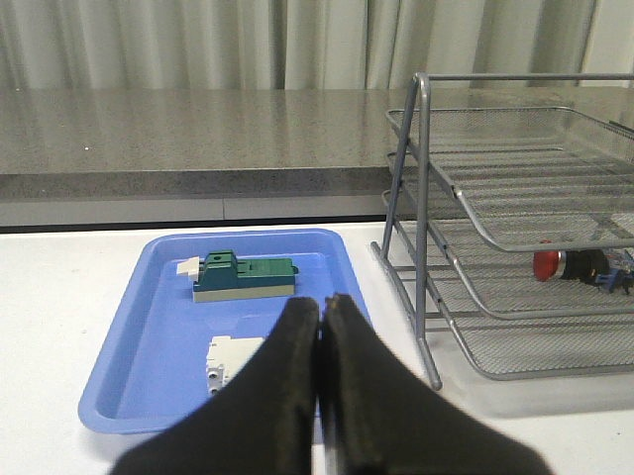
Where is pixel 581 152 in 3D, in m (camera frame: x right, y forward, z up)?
(0.332, 0.616, 0.079)

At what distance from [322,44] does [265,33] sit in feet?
0.464

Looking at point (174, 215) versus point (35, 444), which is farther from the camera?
point (174, 215)

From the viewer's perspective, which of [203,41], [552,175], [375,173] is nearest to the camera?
[552,175]

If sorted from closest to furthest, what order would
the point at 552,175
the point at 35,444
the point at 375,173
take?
the point at 35,444
the point at 552,175
the point at 375,173

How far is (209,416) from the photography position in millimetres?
68

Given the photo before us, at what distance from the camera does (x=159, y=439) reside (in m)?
0.062

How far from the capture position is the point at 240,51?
1.240 m

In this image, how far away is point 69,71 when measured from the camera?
48.57 inches

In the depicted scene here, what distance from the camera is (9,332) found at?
1.733ft

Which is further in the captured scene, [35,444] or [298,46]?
[298,46]

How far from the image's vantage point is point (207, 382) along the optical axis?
1.515 ft

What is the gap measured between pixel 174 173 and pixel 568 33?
3.576 feet

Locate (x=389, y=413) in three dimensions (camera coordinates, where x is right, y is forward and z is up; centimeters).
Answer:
(1.0, 6.7, -2.7)

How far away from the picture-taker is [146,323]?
0.536 metres

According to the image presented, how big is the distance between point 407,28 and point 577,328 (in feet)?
2.982

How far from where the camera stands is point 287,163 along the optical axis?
0.750 m

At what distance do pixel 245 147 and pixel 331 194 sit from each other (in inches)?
6.92

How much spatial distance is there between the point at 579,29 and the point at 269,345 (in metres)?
1.434

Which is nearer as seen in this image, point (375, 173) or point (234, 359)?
point (234, 359)

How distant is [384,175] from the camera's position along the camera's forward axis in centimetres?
74.8

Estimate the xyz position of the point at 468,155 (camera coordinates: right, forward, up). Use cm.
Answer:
(18.5, 60.0, 7.3)

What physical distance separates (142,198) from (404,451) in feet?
2.387
